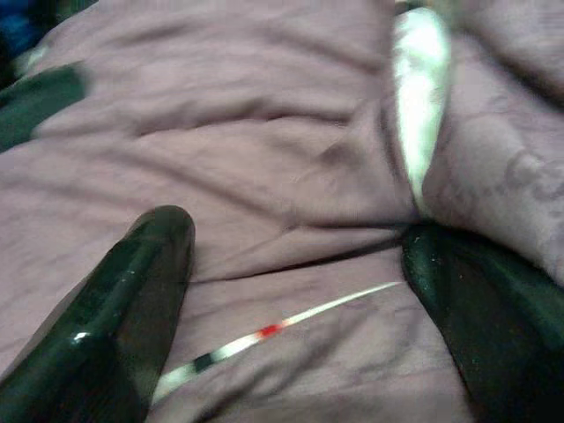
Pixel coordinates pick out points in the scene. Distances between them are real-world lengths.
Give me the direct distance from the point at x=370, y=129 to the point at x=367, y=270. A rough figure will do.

4 centimeters

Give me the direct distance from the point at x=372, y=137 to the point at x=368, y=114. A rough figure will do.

1 centimeter

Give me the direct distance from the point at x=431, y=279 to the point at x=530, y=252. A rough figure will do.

3 centimeters

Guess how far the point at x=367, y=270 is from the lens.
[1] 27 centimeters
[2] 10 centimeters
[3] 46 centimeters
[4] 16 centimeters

2

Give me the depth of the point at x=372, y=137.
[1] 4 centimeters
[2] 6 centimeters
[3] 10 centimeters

3

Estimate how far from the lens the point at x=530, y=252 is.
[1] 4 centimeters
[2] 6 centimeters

2

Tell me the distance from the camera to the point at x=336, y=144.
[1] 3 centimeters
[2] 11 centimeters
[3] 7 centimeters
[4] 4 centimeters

2

